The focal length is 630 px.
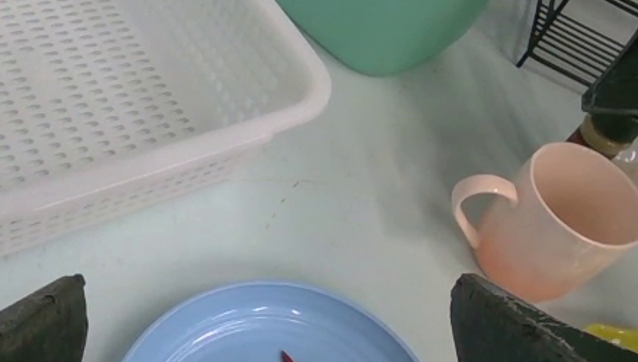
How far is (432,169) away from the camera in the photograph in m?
0.523

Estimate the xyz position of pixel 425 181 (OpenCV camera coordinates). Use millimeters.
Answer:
(84, 1, 513)

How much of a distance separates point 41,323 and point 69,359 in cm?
1.9

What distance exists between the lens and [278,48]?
0.406 meters

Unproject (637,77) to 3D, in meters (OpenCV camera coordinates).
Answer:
(0.212, -0.069, 0.437)

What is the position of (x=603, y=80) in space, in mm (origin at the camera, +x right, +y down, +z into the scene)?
(198, -69, 454)

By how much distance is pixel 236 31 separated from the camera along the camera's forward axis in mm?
434

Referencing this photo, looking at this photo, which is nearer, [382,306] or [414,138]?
[382,306]

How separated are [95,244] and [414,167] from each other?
261 millimetres

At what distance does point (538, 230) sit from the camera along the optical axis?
412 mm

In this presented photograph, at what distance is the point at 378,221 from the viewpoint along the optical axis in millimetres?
472

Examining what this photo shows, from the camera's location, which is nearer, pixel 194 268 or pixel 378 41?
pixel 194 268

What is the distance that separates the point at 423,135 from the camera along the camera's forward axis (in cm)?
54.5

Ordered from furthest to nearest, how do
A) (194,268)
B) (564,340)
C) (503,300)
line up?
(194,268) → (503,300) → (564,340)

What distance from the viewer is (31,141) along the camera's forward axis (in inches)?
16.40

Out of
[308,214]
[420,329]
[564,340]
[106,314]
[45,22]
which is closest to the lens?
[564,340]

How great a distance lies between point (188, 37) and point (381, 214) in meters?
0.198

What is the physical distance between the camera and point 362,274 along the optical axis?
0.439 metres

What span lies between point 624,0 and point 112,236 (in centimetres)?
64.6

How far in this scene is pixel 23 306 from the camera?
4.57 inches

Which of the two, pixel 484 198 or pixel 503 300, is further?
pixel 484 198

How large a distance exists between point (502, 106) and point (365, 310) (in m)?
0.296

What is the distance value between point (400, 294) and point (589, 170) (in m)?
0.161
